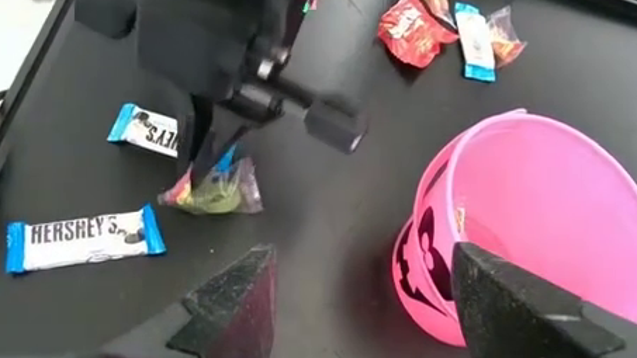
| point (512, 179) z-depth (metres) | 0.328 |
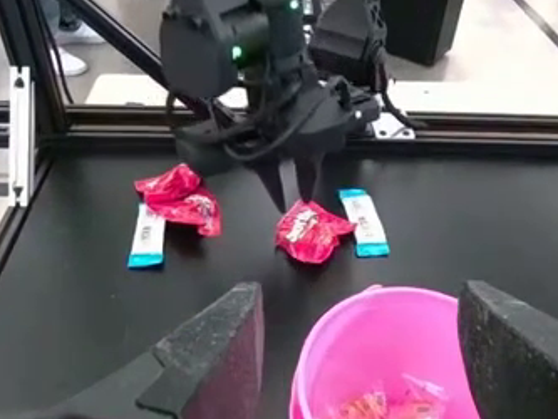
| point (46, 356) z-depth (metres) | 0.456 |
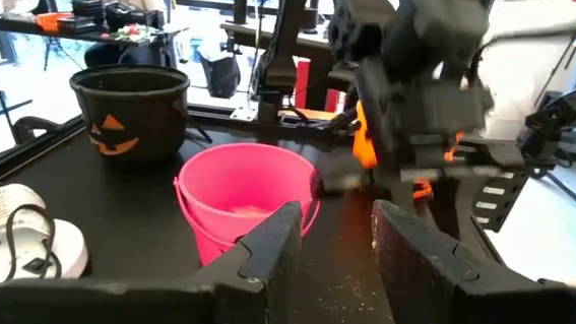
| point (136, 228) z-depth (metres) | 0.433 |
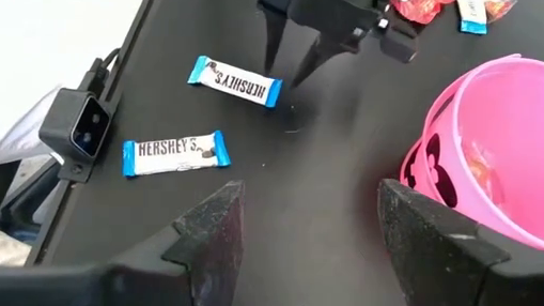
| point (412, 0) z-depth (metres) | 0.409 |
